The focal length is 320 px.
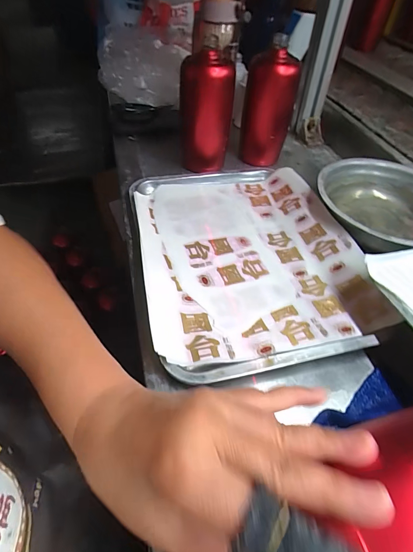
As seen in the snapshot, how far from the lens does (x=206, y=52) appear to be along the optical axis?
0.481 metres

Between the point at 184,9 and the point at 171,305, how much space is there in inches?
33.43

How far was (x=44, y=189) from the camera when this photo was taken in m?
1.605

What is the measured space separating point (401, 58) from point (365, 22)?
0.174 m

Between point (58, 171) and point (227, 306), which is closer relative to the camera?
point (227, 306)

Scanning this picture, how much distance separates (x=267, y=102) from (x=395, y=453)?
0.526 meters

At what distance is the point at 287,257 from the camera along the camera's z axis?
431 mm

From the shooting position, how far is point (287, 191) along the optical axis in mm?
512

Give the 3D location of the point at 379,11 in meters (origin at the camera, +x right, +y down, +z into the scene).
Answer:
(0.565, -0.864, 1.047)

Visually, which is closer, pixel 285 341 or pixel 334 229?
pixel 285 341

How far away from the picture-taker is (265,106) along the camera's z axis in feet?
1.780

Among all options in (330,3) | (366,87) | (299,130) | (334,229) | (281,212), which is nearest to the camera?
(334,229)

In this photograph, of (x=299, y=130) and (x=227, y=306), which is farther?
(x=299, y=130)

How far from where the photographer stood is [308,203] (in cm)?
48.5

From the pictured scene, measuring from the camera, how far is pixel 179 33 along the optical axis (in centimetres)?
84.4

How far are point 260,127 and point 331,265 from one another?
0.298 meters

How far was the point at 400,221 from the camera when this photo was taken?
1.624 feet

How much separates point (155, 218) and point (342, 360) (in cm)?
30.4

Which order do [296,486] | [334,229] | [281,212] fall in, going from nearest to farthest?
1. [296,486]
2. [334,229]
3. [281,212]

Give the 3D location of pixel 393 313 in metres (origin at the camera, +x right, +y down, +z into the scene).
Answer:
(0.199, 0.040, 0.342)

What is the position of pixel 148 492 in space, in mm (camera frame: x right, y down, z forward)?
(-27, 103, 152)

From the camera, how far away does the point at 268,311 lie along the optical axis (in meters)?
0.365

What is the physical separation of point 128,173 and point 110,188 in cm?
92.2
